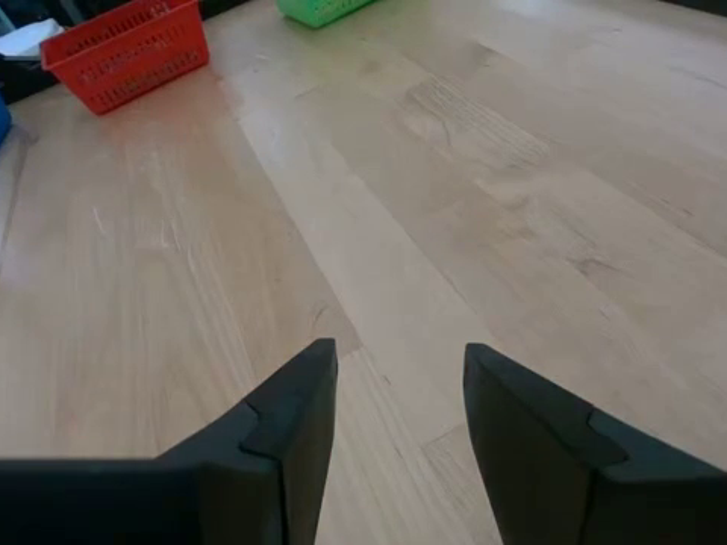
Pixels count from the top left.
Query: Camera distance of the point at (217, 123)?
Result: 39.0 centimeters.
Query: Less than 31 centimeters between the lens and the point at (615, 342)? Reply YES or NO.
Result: YES.
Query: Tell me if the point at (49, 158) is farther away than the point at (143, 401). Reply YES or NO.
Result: YES.
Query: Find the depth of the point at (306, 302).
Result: 23.4 centimeters.
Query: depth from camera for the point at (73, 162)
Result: 41.0 centimeters.
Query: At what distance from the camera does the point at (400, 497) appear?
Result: 16.1 centimeters.
